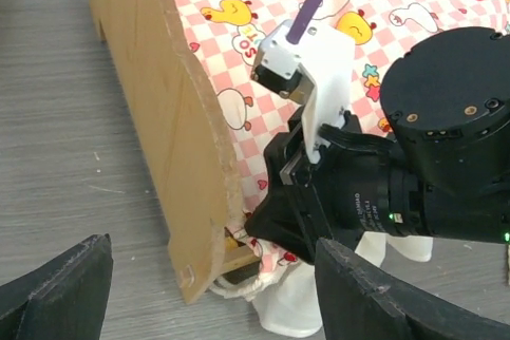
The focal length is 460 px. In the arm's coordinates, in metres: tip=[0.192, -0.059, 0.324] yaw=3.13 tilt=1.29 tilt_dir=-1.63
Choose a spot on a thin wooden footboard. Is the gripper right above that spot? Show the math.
Thin wooden footboard: pixel (168, 90)
Going straight down, the gripper lands at: (160, 337)
Error right in the picture ≈ -0.013 m
Error up in the picture ≈ 0.134 m
Picture right, in the arm's axes = (cos(yaw), sin(yaw)) = (cos(3.13), sin(3.13)) = (-1.000, 0.012)
Picture up, in the arm's axes = (-sin(yaw), cos(yaw)) = (-0.012, -1.000)
Move = error right * picture right + error up * picture up = -0.013 * (-1.000, 0.012) + 0.134 * (-0.012, -1.000) = (0.011, -0.134) m
Goal = tip + move = (0.192, -0.059) + (0.011, -0.134) = (0.203, -0.193) m
Distance to move = sqrt(0.011^2 + (-0.134)^2) = 0.134 m
Lined up (within 0.02 m)? 0.134 >= 0.02, so no
